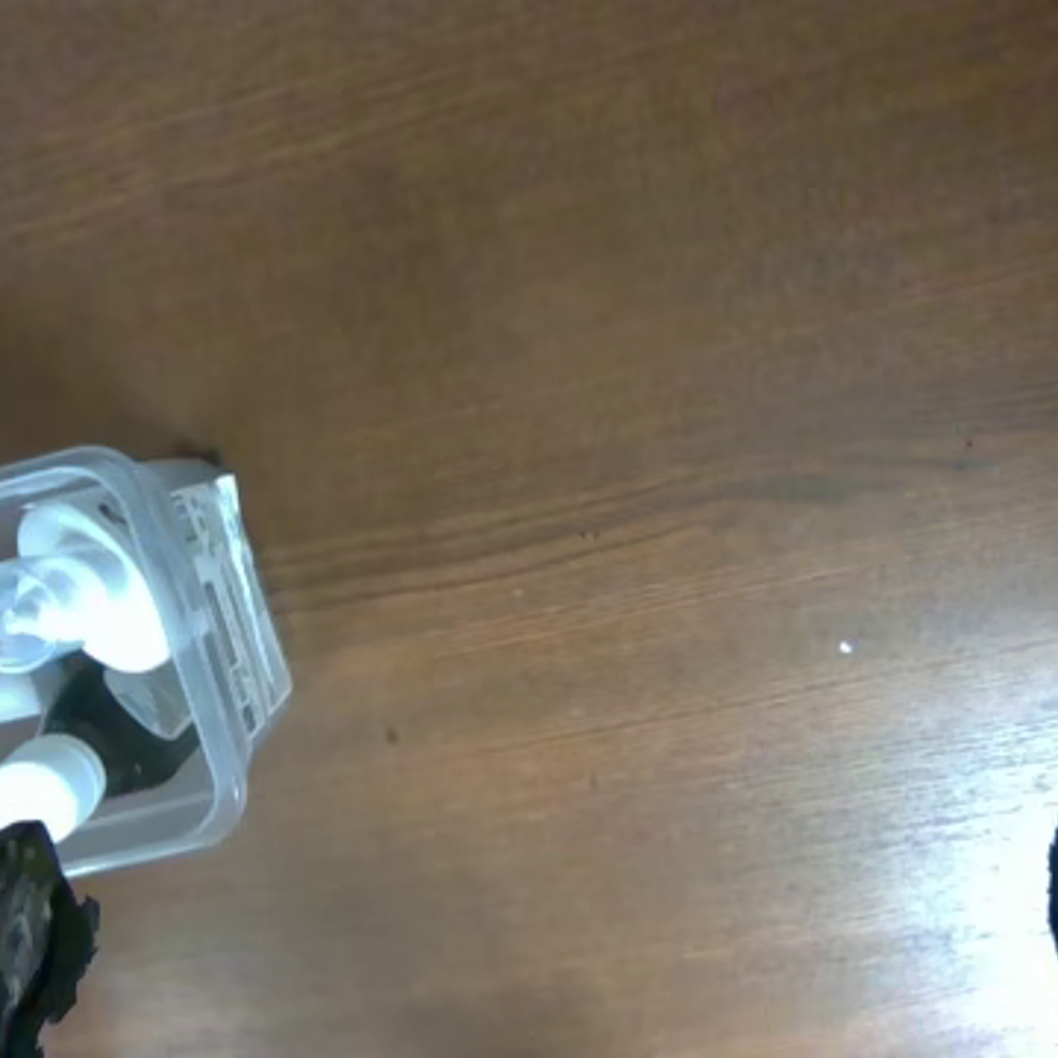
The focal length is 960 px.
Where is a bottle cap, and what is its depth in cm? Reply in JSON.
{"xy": [48, 780], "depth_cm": 28.7}
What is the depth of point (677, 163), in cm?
35.6
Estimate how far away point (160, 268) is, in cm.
37.7
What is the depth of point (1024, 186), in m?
0.347
